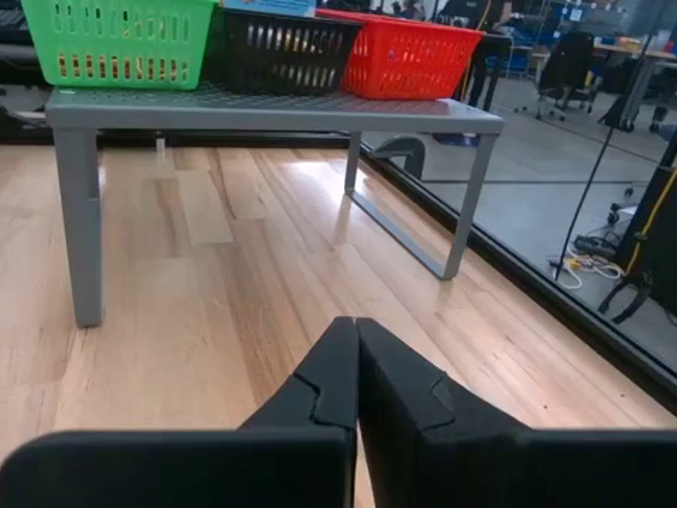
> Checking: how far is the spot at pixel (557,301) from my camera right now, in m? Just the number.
0.416
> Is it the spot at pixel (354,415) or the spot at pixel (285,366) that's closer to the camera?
spot at pixel (354,415)
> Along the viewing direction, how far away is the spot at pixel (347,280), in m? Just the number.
0.415
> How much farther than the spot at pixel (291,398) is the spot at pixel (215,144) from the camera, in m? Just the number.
0.643
